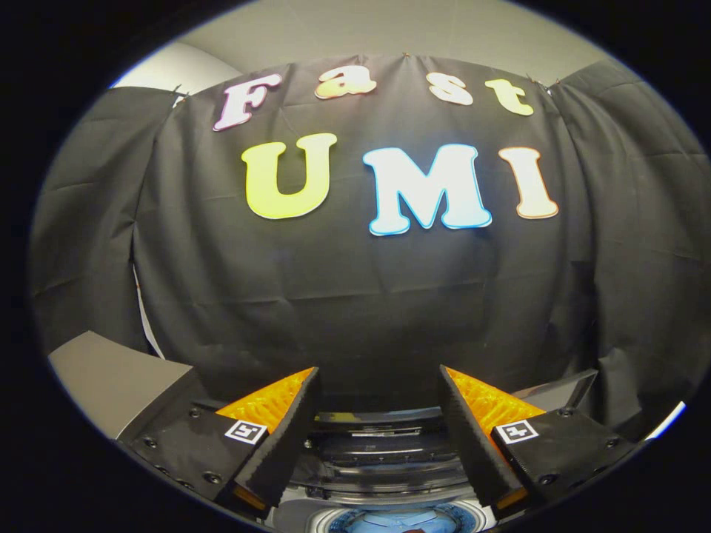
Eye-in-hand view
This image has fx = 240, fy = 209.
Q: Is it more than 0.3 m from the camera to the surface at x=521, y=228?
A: yes
